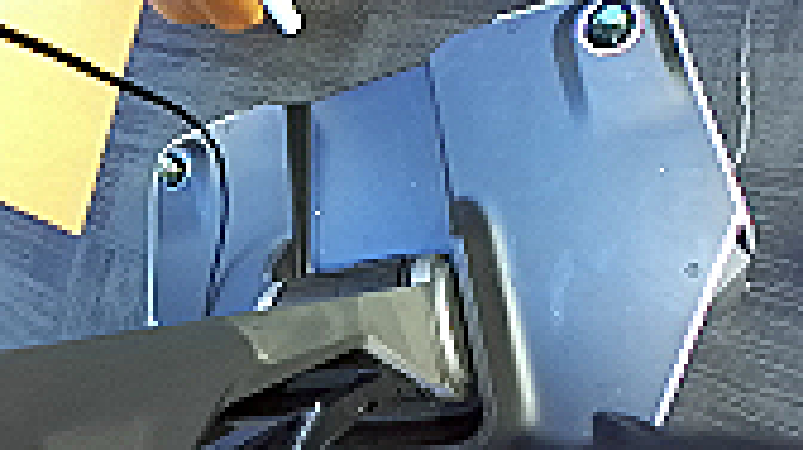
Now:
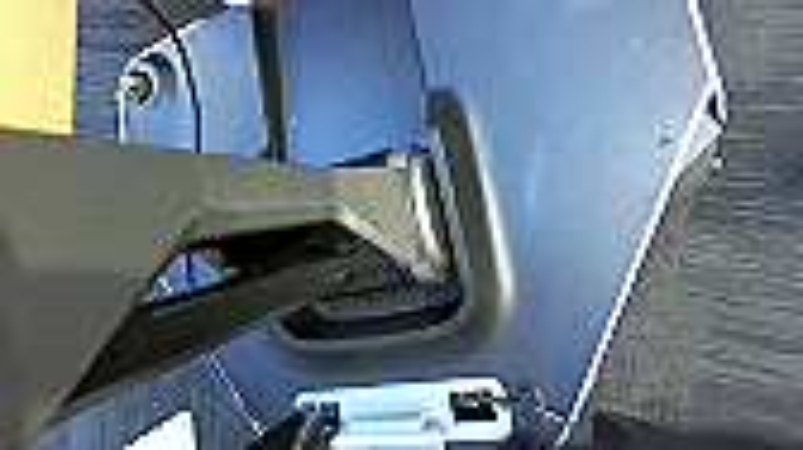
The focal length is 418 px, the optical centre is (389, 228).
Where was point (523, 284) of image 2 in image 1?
[546, 402]
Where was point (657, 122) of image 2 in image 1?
[685, 249]
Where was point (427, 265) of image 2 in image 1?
[447, 384]
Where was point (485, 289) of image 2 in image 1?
[505, 409]
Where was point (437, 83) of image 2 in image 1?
[461, 193]
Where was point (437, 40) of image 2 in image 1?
[464, 151]
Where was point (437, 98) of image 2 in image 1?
[461, 207]
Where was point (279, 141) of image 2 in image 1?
[302, 231]
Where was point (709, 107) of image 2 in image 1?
[738, 240]
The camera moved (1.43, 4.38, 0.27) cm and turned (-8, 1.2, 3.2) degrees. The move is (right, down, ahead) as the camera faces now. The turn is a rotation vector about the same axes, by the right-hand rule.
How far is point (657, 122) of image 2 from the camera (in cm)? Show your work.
Match in image 1: (685, 249)
Lens distortion: small
Without the rotation = (685, 249) rotated by (8, -1.2, -3.2) degrees = (673, 174)
Parallax in y = 174 − 122 = 52 px
Pixels from centre = 174 − 228 = -54 px
Depth = (focal length × move down − pixels from centre × move ahead) / parallax = (418 × 4.38 − (-54) × 0.27) / 52 = (1830.84 − (-14.58)) / 52 = 1845.42 / 52 = 35.5 cm
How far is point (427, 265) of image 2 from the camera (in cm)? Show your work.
Match in image 1: (447, 384)
Lens distortion: small
Without the rotation = (447, 384) rotated by (8, -1.2, -3.2) degrees = (443, 317)
Parallax in y = 317 − 265 = 52 px
Pixels from centre = 317 − 228 = 89 px
Depth = (focal length × move down − pixels from centre × move ahead) / parallax = (418 × 4.38 − 89 × 0.27) / 52 = (1830.84 − 24.03) / 52 = 1806.81 / 52 = 34.7 cm
